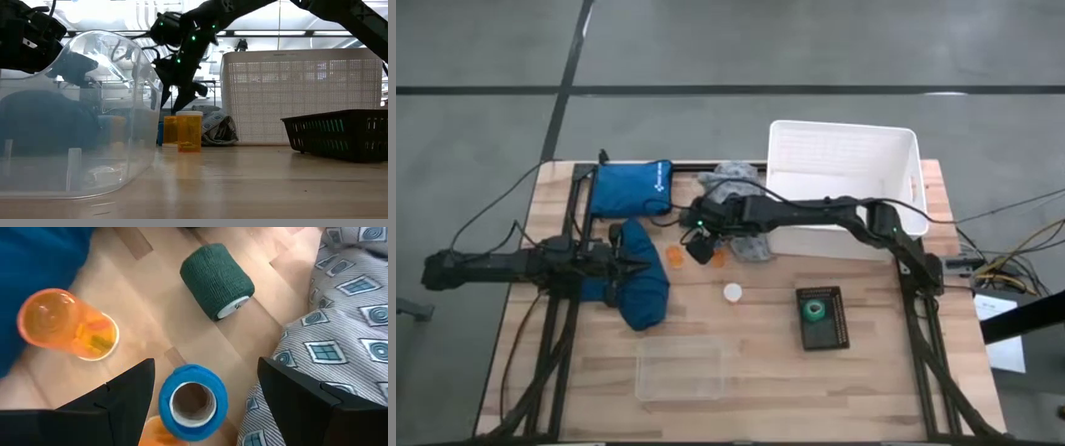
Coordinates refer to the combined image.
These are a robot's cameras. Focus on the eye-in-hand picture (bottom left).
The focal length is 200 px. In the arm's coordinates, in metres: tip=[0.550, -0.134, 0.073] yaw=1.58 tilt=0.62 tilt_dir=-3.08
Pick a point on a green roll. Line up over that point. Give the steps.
Green roll: at (216, 280)
Going straight down, the gripper lands at: (208, 375)
Error right in the image ≈ 0.008 m
Error up in the image ≈ 0.073 m
Image right, in the arm's axes = (cos(yaw), sin(yaw)) = (cos(1.58), sin(1.58)) = (-0.009, 1.000)
Image up, in the arm's axes = (-sin(yaw), cos(yaw)) = (-1.000, -0.009)
Move = error right × image right + error up × image up = 0.008 × (-0.009, 1.000) + 0.073 × (-1.000, -0.009) = (-0.073, 0.007) m
Goal = tip + move = (0.550, -0.134) + (-0.073, 0.007) = (0.477, -0.127) m
Distance to move = √((-0.073)² + 0.007²) = 0.073 m
Lined up already (within 0.02 m)? 0.073 ≥ 0.02, so no
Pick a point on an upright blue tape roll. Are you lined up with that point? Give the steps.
Upright blue tape roll: at (193, 402)
Going straight down, the gripper lands at: (208, 375)
Error right in the image ≈ -0.013 m
Error up in the image ≈ -0.022 m
Image right, in the arm's axes = (cos(yaw), sin(yaw)) = (cos(1.58), sin(1.58)) = (-0.009, 1.000)
Image up, in the arm's axes = (-sin(yaw), cos(yaw)) = (-1.000, -0.009)
Move = error right × image right + error up × image up = -0.013 × (-0.009, 1.000) + (-0.022) × (-1.000, -0.009) = (0.022, -0.013) m
Goal = tip + move = (0.550, -0.134) + (0.022, -0.013) = (0.572, -0.147) m
Distance to move = √(0.022² + (-0.013)²) = 0.026 m
Lined up (within 0.02 m)? 0.026 ≥ 0.02, so no
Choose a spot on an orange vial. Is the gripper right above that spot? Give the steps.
Orange vial: at (67, 325)
Going straight down, the gripper lands at: (208, 375)
Error right in the image ≈ -0.098 m
Error up in the image ≈ 0.033 m
Image right, in the arm's axes = (cos(yaw), sin(yaw)) = (cos(1.58), sin(1.58)) = (-0.009, 1.000)
Image up, in the arm's axes = (-sin(yaw), cos(yaw)) = (-1.000, -0.009)
Move = error right × image right + error up × image up = -0.098 × (-0.009, 1.000) + 0.033 × (-1.000, -0.009) = (-0.032, -0.098) m
Goal = tip + move = (0.550, -0.134) + (-0.032, -0.098) = (0.518, -0.232) m
Distance to move = √((-0.032)² + (-0.098)²) = 0.103 m
Lined up (within 0.02 m)? 0.103 ≥ 0.02, so no
